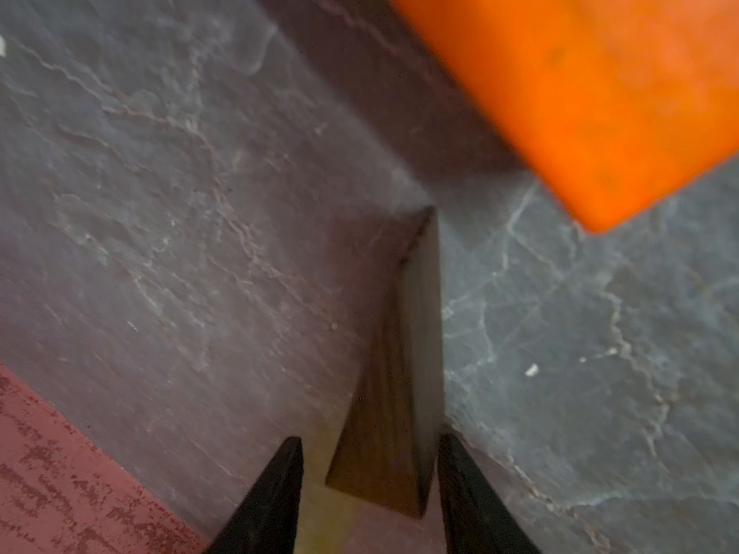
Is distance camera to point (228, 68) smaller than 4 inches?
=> Yes
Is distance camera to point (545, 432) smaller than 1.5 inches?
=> No
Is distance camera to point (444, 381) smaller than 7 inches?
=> Yes
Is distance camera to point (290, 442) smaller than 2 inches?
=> No
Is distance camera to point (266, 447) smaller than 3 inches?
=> No
